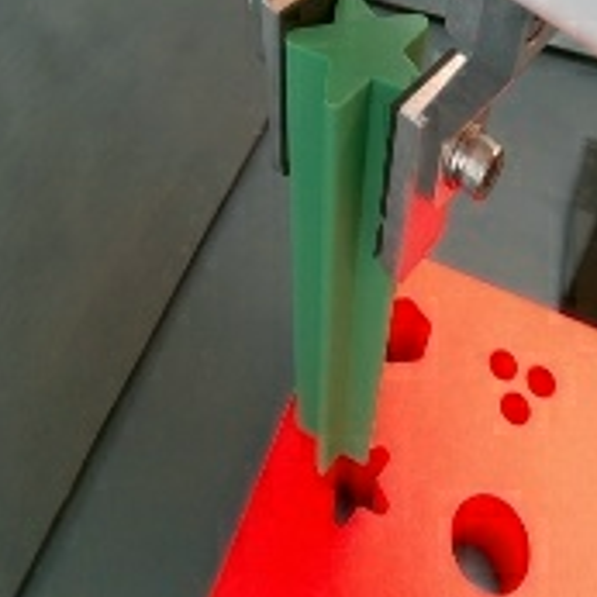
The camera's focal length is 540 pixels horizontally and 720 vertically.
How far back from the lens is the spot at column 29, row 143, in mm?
313mm.
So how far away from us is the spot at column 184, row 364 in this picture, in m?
0.347m.
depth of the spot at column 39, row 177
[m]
0.313m.
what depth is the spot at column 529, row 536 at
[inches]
9.4in.
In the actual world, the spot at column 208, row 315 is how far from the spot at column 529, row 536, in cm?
21.9cm.
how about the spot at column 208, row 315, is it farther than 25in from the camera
Nope.
